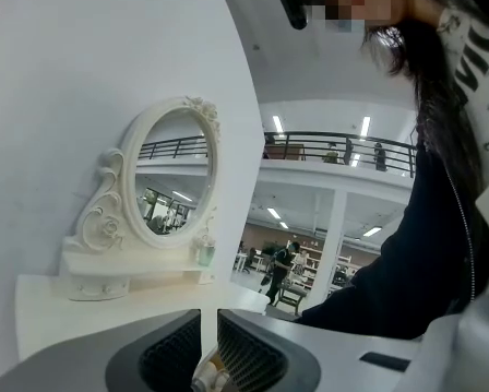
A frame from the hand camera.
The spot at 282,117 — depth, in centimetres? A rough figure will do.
511

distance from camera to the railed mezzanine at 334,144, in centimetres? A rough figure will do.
353

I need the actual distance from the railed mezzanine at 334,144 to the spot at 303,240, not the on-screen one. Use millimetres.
3566

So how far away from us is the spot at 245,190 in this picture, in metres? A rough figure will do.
1.32

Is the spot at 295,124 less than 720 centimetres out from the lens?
yes

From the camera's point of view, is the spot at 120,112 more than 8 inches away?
yes

